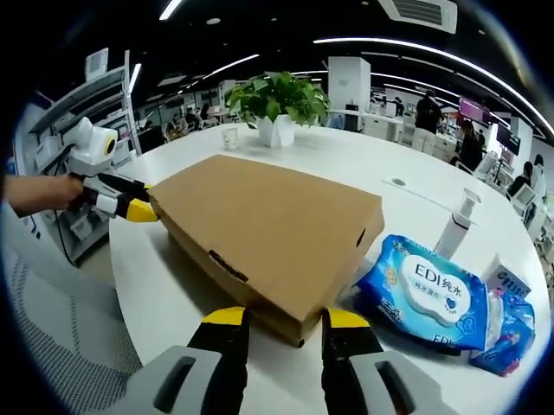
- Work out which of point (184, 222) and point (152, 114) is closer to the camera.
= point (184, 222)
- For this image, determine the depth of point (310, 70). [meters] Leave out the unit.
= 4.39
- the depth at point (215, 167) in meters? Leave out the unit.
= 0.24
- Distance from point (152, 114) to point (382, 86) in meters? Leave out the unit.
= 7.74
- From the camera, how far is point (382, 86) in meters? Leave out the unit.
= 4.10
- the depth at point (302, 163) in meters? Leave out the unit.
= 0.50
